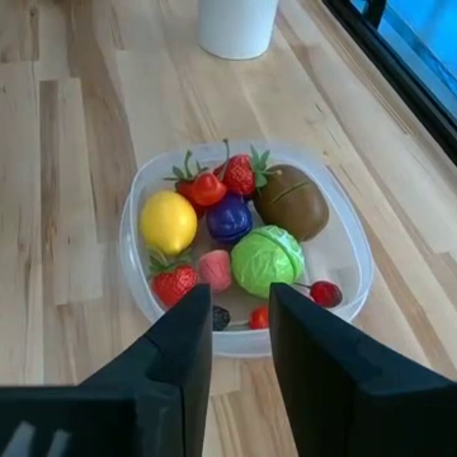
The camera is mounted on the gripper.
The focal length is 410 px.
Pushing the round green fruit seen at column 268, row 254 over toward the lemon seen at column 166, row 215: left or right, camera view?
left
If a robot told to pick up whichever of the round green fruit seen at column 268, row 254 or the lemon seen at column 166, row 215 is on the left grabbed the wrong one, which did it grab?
the round green fruit
